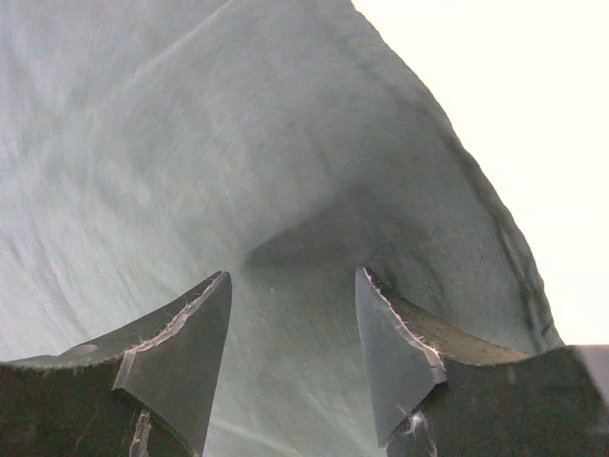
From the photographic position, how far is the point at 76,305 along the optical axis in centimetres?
19.6

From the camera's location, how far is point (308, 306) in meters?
0.15

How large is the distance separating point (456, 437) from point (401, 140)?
0.09 metres

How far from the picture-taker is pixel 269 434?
0.584 feet

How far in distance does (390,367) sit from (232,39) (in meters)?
0.12

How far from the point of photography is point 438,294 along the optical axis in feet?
0.45

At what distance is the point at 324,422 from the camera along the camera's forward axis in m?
0.17

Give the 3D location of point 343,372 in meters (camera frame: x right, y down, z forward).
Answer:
(0.015, 0.059, 0.156)

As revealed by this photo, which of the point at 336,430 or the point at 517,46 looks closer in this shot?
the point at 517,46

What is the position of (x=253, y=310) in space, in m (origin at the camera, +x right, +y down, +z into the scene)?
(-0.022, 0.033, 0.158)

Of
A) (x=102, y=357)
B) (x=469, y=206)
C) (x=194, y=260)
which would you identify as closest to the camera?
(x=102, y=357)

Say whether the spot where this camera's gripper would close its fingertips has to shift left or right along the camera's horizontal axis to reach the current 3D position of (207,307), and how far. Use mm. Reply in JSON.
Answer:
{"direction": "left", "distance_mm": 25}

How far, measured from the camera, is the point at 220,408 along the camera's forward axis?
0.18 meters

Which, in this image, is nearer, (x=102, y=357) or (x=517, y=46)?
(x=102, y=357)

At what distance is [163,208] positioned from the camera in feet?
0.51

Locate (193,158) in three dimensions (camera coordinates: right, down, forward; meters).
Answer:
(-0.044, -0.028, 0.146)

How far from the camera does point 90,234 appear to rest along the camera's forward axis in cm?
18.1

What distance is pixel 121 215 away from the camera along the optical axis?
0.571 ft

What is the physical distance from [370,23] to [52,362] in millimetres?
128

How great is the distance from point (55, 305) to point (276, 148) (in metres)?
0.15

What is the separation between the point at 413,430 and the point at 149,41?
0.16 m

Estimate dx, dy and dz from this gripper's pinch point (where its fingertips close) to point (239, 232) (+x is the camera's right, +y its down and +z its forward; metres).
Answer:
(-0.021, -0.019, 0.000)

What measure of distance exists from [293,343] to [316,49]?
11.5 centimetres

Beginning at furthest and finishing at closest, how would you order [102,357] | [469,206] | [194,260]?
1. [194,260]
2. [469,206]
3. [102,357]

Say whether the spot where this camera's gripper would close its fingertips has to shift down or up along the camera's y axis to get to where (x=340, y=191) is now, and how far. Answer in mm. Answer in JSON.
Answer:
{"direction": "up", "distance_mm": 33}

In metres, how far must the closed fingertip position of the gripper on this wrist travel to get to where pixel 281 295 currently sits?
0.009
